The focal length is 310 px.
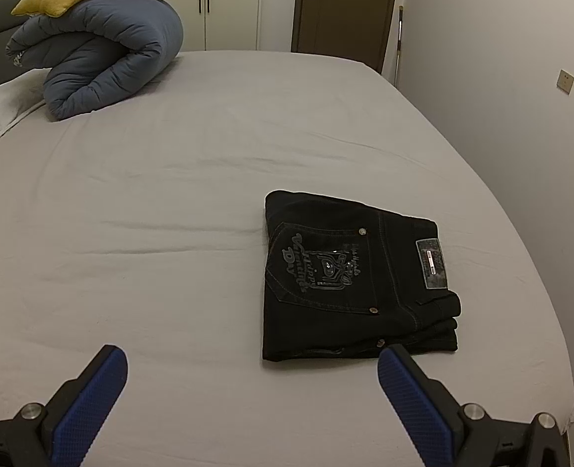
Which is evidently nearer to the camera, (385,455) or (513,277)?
(385,455)

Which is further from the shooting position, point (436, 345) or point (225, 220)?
point (225, 220)

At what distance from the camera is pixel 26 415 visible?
5.3 cm

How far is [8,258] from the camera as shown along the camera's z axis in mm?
350

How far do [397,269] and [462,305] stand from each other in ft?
0.392

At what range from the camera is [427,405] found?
80mm

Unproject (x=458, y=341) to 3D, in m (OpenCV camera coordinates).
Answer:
(0.230, 0.136, 0.342)

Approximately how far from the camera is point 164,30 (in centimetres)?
79.0

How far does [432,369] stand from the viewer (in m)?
0.313

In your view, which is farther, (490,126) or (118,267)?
(490,126)

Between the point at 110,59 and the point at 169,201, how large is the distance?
70.3 cm

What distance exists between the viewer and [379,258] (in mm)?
400

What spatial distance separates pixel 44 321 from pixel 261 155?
0.480 metres

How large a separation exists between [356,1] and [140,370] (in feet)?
11.425

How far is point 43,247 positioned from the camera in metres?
0.378

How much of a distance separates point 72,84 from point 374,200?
96.5cm

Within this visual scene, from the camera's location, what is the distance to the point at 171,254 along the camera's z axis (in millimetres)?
398

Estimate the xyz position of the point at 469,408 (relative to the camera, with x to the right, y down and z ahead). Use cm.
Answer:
(5.9, 5.3, 7.2)

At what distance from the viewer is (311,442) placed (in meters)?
0.248

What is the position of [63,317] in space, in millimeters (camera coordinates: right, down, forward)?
(-281, 103, 304)

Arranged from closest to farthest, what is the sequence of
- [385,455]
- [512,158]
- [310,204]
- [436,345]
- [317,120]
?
[385,455]
[436,345]
[310,204]
[317,120]
[512,158]

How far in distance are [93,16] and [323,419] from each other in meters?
1.133

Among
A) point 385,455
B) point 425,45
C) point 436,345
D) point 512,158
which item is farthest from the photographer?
point 425,45
